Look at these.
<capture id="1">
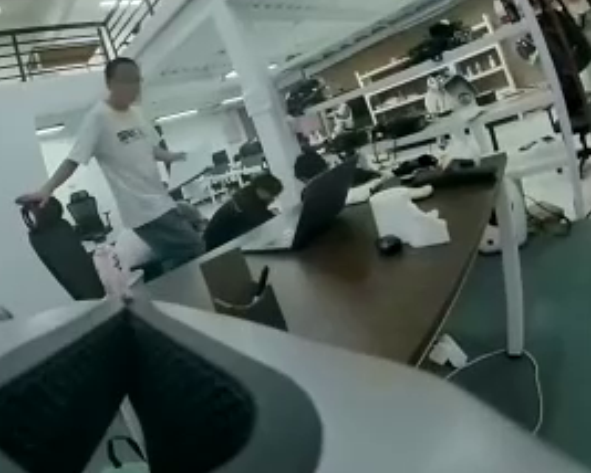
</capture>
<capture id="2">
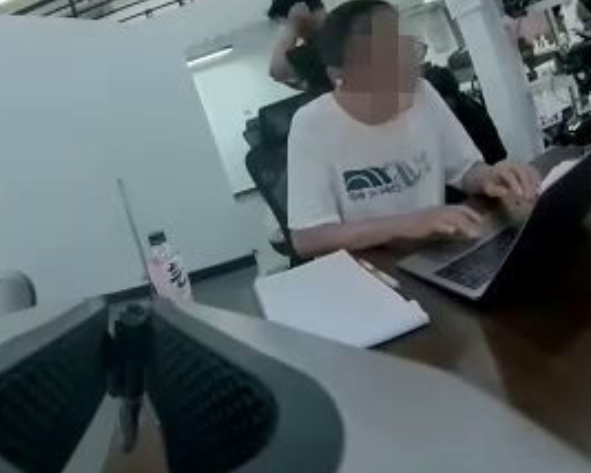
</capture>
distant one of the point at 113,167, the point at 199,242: The point at 199,242
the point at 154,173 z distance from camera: 2.37 metres
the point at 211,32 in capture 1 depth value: 3.10 metres
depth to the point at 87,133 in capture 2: 2.06 metres
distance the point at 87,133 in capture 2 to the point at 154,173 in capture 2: 0.61 metres
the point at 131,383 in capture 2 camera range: 0.11 metres
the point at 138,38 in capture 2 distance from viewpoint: 2.12 metres
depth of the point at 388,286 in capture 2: 0.66 metres
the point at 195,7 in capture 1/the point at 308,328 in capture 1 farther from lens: The point at 195,7 in capture 1
